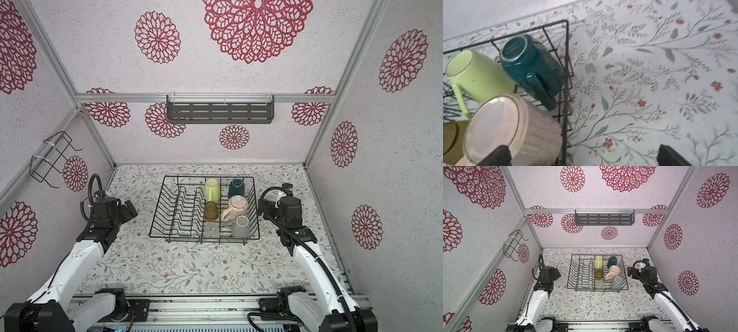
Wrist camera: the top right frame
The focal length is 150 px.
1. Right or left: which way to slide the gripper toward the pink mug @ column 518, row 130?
left
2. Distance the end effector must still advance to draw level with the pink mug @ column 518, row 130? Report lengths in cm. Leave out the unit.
6.3
